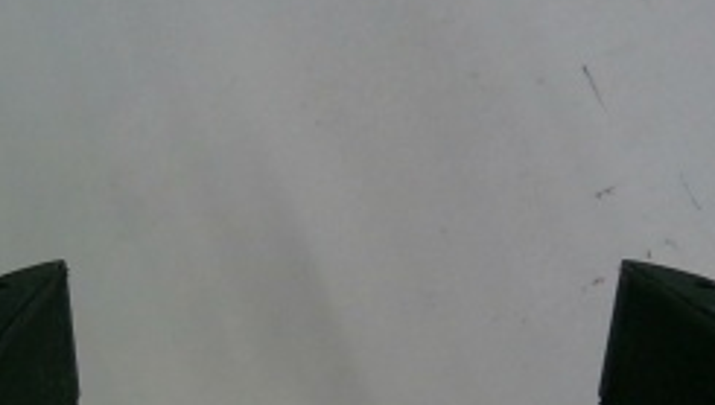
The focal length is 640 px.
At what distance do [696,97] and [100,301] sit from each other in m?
0.226

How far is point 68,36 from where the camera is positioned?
227 millimetres

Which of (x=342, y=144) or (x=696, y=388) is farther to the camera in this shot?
(x=342, y=144)

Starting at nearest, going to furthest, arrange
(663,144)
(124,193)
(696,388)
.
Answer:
(696,388), (124,193), (663,144)

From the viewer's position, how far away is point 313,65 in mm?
234

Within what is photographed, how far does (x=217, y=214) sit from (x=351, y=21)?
3.36 inches

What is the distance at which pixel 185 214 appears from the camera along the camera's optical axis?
0.728 ft

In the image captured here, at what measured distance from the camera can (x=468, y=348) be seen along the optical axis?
22.6 cm

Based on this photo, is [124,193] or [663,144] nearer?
[124,193]

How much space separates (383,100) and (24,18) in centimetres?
13.5

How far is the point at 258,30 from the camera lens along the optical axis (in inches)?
9.21

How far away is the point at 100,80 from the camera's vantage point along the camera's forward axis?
22.6 cm

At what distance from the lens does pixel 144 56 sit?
228mm

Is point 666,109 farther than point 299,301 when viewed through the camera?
Yes

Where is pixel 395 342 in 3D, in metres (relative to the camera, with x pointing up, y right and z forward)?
(-0.049, 0.013, 0.224)

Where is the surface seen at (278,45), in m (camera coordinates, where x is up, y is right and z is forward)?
(0.057, -0.029, 0.234)

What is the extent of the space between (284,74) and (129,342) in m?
0.111

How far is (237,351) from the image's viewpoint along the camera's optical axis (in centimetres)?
21.7

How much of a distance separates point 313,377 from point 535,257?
89 mm

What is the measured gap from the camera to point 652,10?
250 millimetres

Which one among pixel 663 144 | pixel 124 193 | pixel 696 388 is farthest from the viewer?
pixel 663 144

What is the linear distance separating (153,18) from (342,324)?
0.131m

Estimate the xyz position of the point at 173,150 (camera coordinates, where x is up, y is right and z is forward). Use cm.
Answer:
(1.9, -6.7, 22.5)
